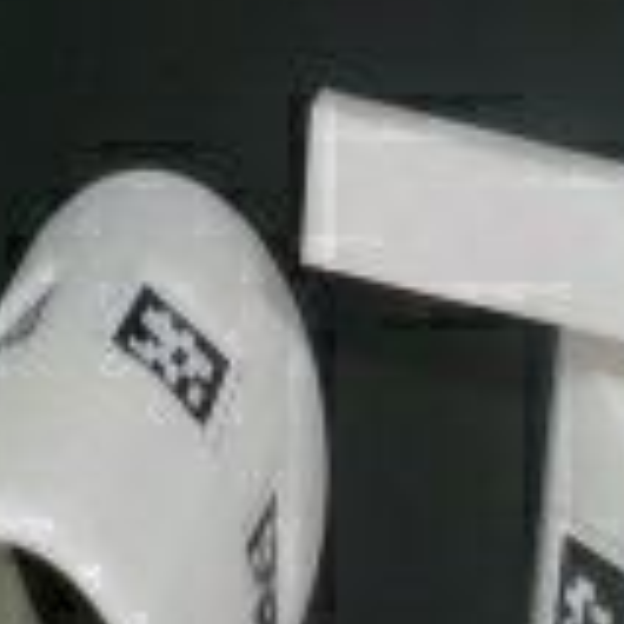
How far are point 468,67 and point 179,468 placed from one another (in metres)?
0.101

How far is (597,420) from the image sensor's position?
0.223 metres

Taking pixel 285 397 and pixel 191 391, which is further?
pixel 285 397

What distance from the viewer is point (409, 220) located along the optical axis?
0.687 ft

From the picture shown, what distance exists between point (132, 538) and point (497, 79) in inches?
4.73

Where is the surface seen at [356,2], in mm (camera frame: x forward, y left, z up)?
(235, -11, 44)

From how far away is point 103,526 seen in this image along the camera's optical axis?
15.4cm

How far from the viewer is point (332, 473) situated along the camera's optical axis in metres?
0.248

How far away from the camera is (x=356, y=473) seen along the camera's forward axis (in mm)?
247

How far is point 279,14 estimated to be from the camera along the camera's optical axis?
237mm

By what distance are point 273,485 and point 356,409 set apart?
0.046 m

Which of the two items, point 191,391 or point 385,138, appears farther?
point 385,138

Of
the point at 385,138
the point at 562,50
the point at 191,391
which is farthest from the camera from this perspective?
the point at 562,50

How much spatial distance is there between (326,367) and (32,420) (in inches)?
3.75

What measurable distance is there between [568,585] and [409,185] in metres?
0.073

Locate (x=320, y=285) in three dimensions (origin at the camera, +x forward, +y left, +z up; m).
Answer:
(0.243, -0.002, 0.004)

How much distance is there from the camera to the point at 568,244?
0.674ft

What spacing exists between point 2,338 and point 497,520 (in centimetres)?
12.4

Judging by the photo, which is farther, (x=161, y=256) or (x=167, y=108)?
(x=167, y=108)

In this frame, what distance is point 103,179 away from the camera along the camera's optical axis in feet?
0.793

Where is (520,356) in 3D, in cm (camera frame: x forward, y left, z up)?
(23.9, -5.5, -0.6)

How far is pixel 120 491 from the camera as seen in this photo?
0.162 m

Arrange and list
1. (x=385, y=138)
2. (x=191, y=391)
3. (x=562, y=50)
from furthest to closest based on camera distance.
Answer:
(x=562, y=50) → (x=385, y=138) → (x=191, y=391)
